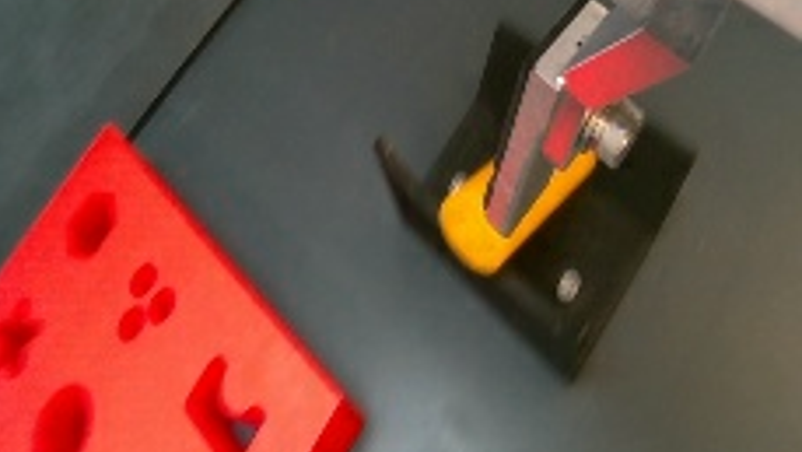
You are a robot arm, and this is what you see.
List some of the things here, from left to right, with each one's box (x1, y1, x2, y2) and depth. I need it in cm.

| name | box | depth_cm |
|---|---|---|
| black metal bracket | [375, 28, 693, 378] | 29.3 |
| yellow plastic part | [438, 154, 595, 277] | 25.4 |

